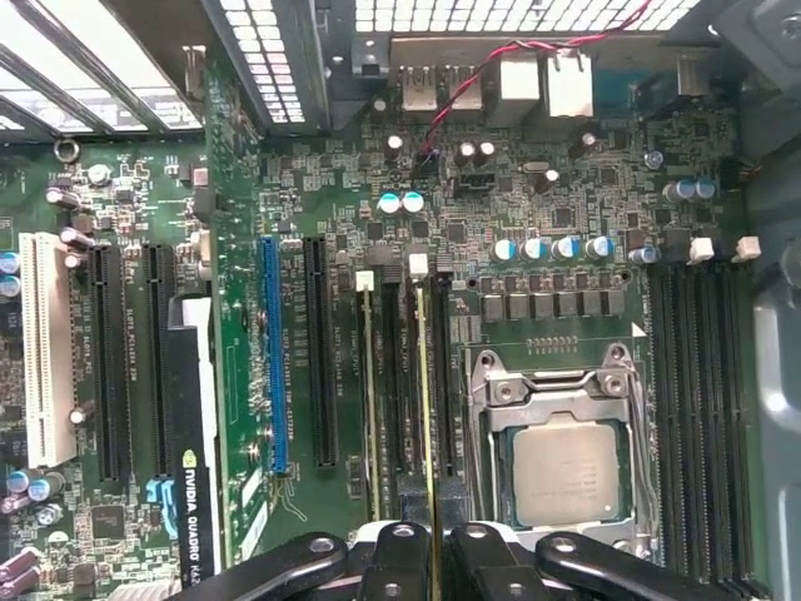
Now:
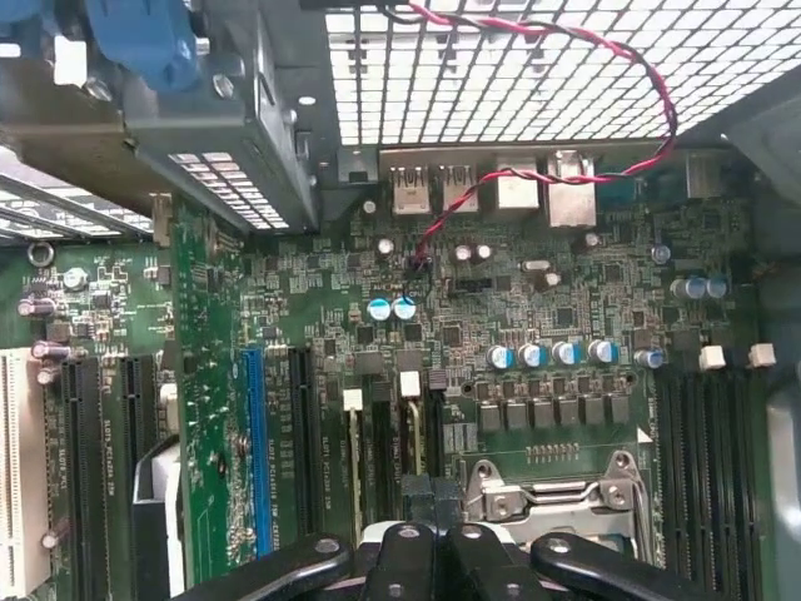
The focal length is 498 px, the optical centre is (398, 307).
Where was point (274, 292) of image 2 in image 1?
[289, 189]
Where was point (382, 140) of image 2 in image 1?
[394, 27]
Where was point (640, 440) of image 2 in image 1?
[634, 334]
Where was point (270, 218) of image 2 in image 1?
[290, 105]
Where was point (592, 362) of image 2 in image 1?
[589, 259]
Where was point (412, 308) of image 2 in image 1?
[420, 201]
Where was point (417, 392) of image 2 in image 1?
[426, 273]
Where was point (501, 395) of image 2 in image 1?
[503, 288]
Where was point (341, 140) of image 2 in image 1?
[355, 25]
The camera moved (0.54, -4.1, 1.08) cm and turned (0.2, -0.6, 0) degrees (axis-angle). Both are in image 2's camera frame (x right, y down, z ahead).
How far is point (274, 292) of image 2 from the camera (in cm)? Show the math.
In image 1: (289, 189)
Lens distortion: small
Corrected for the turn = (289, 189) rotated by (-0.2, 0.6, 0) degrees = (295, 191)
Disparity in y = 191 - 292 = -101 px
Pixels from centre = 191 - 307 = -116 px
Depth = (focal length * move down - pixels from centre * move ahead) / disparity = (498 * (-4.1) - (-116) * 1.08) / (-101) = (-2041.8 - (-125.28)) / (-101) = -1916.52 / (-101) = 19.0 cm
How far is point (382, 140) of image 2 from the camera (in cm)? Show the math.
In image 1: (394, 27)
Lens distortion: small
Corrected for the turn = (394, 27) rotated by (-0.2, 0.6, 0) degrees = (399, 29)
Disparity in y = 29 - 140 = -111 px
Pixels from centre = 29 - 307 = -278 px
Depth = (focal length * move down - pixels from centre * move ahead) / disparity = (498 * (-4.1) - (-278) * 1.08) / (-111) = (-2041.8 - (-300.24)) / (-111) = -1741.56 / (-111) = 15.7 cm
